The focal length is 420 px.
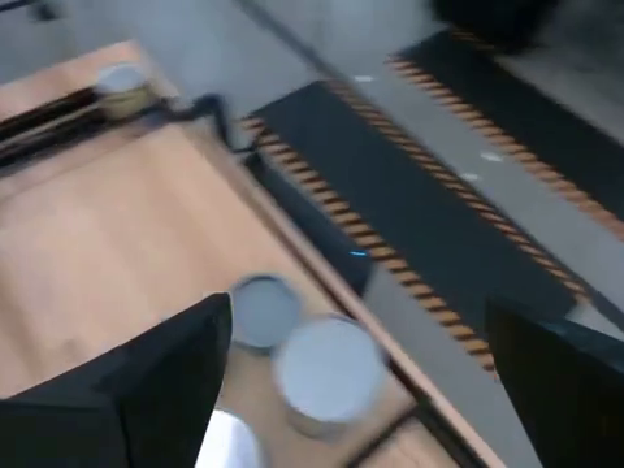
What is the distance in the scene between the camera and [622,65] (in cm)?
221.3

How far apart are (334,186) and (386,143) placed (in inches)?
13.54

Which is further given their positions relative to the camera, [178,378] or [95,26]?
[95,26]

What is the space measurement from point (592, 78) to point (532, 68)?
1.044 ft

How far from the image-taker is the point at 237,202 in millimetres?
448

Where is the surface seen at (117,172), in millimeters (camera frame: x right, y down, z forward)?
(-209, -66, 461)

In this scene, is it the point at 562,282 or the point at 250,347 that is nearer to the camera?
the point at 250,347

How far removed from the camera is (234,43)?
86.89 inches

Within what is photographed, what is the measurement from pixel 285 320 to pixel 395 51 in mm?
2194

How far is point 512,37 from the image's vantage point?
212.2 cm

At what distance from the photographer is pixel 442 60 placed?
2.193 meters

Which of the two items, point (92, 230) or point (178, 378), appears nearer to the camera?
point (178, 378)

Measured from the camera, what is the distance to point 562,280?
154.1 cm

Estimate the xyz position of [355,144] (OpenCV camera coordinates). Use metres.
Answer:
(0.191, -0.389, 1.854)

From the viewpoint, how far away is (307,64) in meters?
2.141

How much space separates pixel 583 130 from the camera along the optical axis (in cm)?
196.4

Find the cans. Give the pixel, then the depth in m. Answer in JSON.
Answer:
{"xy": [328, 371], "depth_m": 0.267}

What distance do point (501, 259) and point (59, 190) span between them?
4.927 feet
